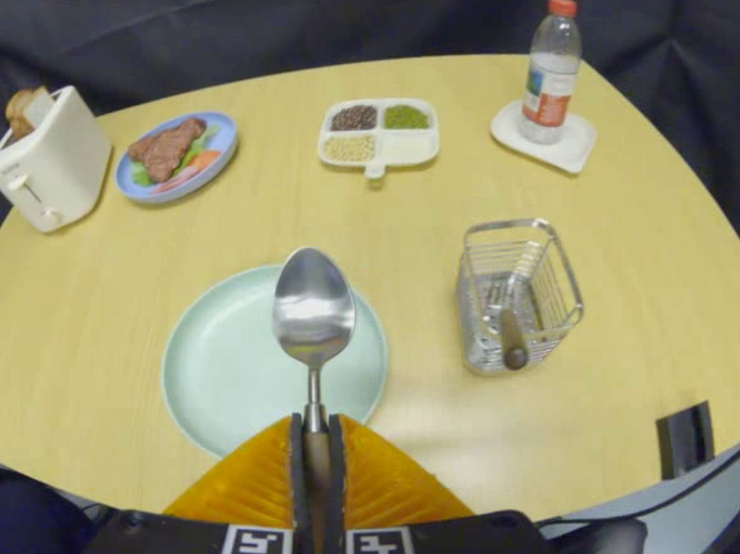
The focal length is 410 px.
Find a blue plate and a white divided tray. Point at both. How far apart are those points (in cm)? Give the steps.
Blue plate: at (148, 192), depth ≈ 50.2 cm
White divided tray: at (381, 133), depth ≈ 50.9 cm
Difference across the image ≈ 32.4 cm
Depth difference = 50.9 - 50.2 = 0.7 cm
Total distance = √(difference across the image² + depth difference²) = √(32.4² + 0.7²) = 32.4 cm
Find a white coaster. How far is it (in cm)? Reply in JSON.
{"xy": [544, 137], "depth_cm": 45.3}
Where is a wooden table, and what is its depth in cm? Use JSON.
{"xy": [83, 325], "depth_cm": 39.9}
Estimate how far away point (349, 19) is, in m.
0.715
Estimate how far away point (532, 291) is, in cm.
32.1
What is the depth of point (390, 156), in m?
0.482
